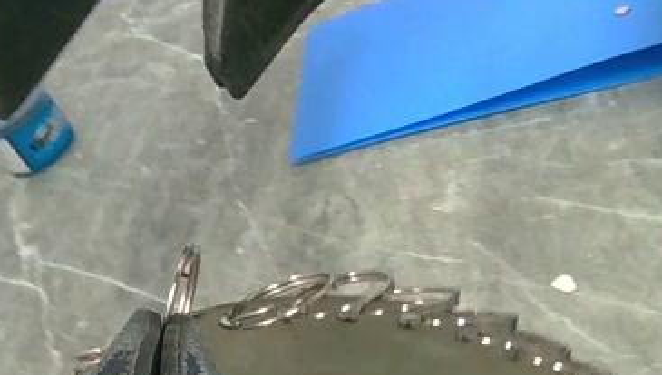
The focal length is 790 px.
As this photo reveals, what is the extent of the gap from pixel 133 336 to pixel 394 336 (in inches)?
2.29

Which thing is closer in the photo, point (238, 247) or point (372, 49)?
point (238, 247)

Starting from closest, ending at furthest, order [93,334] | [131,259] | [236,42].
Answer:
[236,42]
[93,334]
[131,259]

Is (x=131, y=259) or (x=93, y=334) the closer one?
(x=93, y=334)

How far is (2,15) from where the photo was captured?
22.0 centimetres

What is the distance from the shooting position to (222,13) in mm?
170

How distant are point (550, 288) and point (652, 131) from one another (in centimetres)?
10.9

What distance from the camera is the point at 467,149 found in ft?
1.517

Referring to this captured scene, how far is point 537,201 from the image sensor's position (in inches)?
16.40

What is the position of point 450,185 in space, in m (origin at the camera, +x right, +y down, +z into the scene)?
(0.063, 0.000, 0.446)

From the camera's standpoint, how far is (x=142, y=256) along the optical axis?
0.491m

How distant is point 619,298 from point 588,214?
0.052 m

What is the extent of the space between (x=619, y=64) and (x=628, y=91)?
0.050ft

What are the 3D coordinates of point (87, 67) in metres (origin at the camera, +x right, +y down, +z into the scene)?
(-0.232, -0.114, 0.726)

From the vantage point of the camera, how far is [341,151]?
49.8 cm

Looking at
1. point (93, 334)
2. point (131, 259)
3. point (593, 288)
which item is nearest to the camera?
point (593, 288)

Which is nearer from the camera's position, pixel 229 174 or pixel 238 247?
pixel 238 247

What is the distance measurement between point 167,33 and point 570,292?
0.468m

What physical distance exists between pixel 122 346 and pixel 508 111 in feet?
1.264

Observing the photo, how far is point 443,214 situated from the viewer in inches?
16.96

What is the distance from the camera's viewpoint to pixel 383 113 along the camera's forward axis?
19.84 inches

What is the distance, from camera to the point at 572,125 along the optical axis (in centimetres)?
44.8

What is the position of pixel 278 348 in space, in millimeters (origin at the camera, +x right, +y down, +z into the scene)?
(-11, 33, 158)
